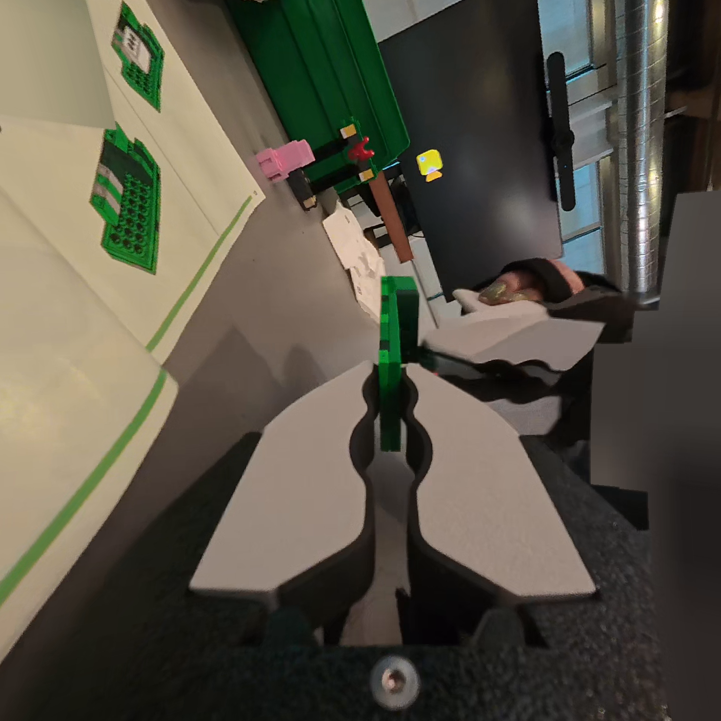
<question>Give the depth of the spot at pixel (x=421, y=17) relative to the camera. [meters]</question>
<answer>about 3.51 meters</answer>
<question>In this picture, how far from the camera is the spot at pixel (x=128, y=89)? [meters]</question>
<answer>about 0.18 meters</answer>
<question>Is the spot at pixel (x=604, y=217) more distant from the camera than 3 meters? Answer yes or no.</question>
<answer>yes</answer>
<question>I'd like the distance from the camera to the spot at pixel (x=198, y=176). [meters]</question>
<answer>about 0.21 meters</answer>
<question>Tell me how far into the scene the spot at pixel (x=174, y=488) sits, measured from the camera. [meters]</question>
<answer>about 0.11 meters</answer>
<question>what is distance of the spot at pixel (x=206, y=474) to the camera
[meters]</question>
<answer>about 0.08 meters</answer>
